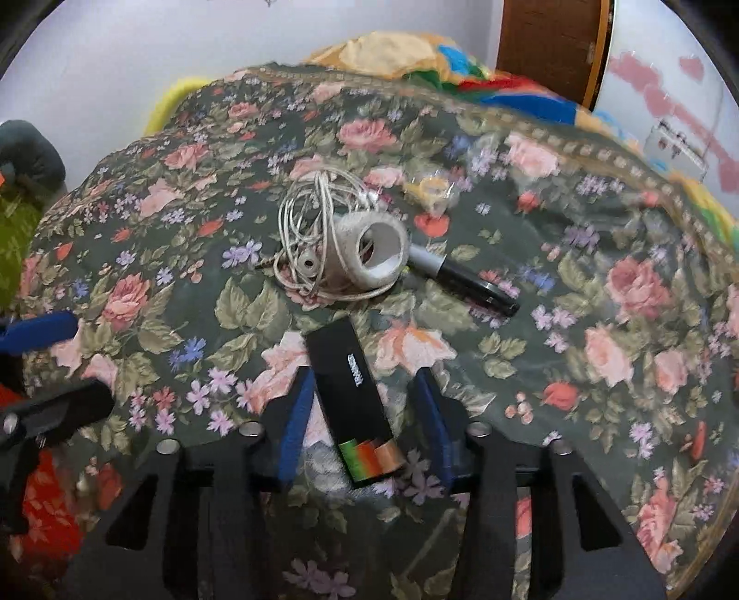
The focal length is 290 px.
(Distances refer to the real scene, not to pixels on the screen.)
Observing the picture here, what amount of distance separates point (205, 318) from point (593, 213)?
27.9 cm

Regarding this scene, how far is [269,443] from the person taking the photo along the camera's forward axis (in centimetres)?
7.2

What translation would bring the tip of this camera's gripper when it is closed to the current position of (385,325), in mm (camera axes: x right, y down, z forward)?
(11, -27, 9)

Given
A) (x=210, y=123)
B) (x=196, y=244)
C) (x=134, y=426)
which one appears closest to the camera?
(x=134, y=426)

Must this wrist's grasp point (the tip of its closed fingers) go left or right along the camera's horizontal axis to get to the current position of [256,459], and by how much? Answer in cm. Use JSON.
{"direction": "left", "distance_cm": 3.0}

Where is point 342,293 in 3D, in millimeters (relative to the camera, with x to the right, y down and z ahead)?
(-10, -6, 147)

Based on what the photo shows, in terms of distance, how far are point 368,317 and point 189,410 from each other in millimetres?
102

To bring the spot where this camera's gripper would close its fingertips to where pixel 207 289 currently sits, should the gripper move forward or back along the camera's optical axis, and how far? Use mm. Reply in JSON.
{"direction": "forward", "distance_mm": 26}

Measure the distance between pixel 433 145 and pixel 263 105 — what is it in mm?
296

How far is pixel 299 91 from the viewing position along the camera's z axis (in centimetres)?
32.4

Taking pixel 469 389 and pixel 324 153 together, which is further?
pixel 324 153

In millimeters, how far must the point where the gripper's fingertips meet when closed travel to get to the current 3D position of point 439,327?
46

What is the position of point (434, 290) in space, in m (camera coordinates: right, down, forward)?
(0.040, -0.008, 0.150)

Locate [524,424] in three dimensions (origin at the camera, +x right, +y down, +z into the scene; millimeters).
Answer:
(74, 55, 106)

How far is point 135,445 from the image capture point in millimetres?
99

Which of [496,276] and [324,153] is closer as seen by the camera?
[496,276]

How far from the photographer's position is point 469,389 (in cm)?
11.8

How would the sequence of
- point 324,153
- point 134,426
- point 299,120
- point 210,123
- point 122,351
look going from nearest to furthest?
point 134,426, point 122,351, point 324,153, point 299,120, point 210,123

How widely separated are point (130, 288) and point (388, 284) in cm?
18.7

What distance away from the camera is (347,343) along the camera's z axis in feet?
0.417

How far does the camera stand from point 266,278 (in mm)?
158

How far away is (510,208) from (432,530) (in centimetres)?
21.0

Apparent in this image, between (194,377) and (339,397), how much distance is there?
0.075 meters

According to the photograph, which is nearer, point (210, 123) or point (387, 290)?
point (387, 290)

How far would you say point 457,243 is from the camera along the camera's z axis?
17.0cm

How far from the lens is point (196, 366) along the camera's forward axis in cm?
12.7

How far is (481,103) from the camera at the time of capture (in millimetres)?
252
